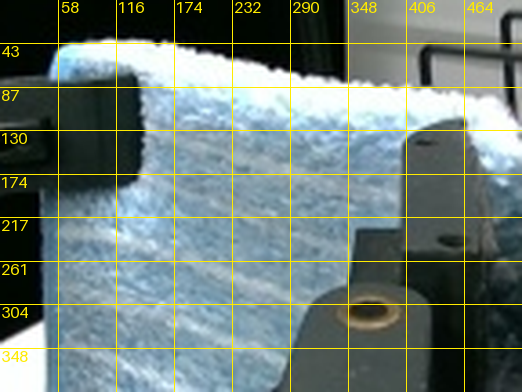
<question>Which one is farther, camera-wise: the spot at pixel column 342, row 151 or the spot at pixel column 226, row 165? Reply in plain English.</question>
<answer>That would be the spot at pixel column 226, row 165.</answer>
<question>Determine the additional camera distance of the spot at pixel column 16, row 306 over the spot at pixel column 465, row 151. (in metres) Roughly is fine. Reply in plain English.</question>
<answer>Estimated 1.49 m.</answer>
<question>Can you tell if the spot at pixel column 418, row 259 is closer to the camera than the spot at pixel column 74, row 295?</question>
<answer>yep</answer>
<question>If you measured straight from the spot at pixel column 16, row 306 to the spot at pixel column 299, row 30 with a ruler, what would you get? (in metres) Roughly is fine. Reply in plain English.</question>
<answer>Somewhere around 0.75 m.</answer>
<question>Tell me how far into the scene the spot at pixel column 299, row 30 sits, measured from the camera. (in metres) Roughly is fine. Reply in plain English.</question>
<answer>Depth: 1.64 m.</answer>
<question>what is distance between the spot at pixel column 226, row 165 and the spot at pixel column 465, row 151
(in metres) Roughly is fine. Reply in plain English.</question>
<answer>It's about 0.07 m.</answer>
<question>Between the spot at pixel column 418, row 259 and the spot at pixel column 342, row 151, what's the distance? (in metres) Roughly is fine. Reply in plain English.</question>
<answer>~0.06 m</answer>
